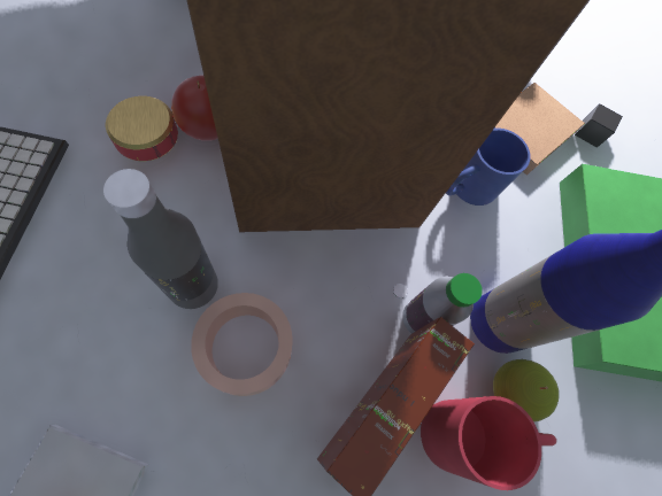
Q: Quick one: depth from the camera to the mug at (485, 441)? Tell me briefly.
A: I'd say 46.2cm.
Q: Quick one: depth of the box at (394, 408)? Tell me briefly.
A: I'd say 37.0cm.
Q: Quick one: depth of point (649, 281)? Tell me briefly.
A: I'd say 30.2cm.
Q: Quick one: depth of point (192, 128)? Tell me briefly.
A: I'd say 51.9cm.
